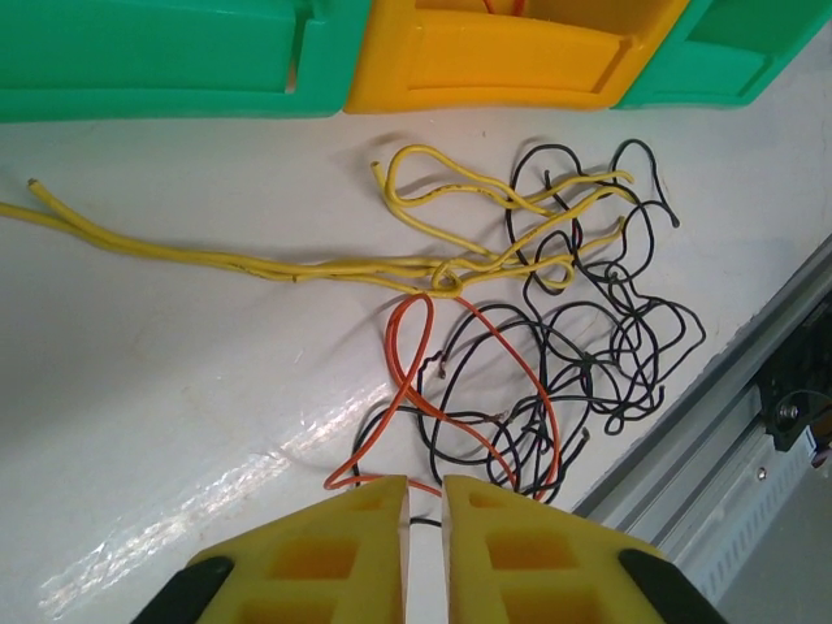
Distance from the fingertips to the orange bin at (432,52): 11.4 centimetres.
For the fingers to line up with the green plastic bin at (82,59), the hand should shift 6.6 centimetres left.
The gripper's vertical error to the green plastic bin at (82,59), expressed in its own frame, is 7.4 centimetres up.
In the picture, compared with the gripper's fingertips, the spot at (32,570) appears lower.
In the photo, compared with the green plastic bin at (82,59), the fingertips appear lower.
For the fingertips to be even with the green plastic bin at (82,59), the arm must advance 4.0 centimetres.
